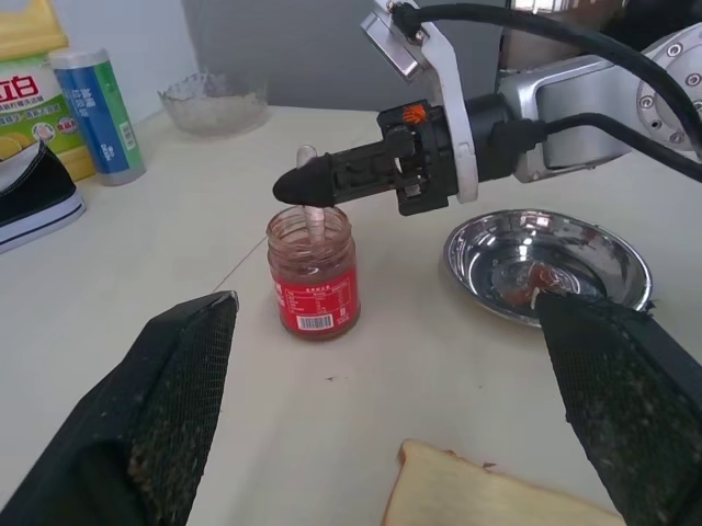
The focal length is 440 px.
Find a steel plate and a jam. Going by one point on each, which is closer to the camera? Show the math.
Steel plate: at (498, 258), depth ~ 34.6 cm
Jam: at (314, 287), depth ~ 26.7 cm
Compare the depths: 26.7 < 34.6
Closer to the camera: jam
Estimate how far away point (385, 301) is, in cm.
32.9
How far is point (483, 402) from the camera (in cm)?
25.1
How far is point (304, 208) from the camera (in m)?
0.273
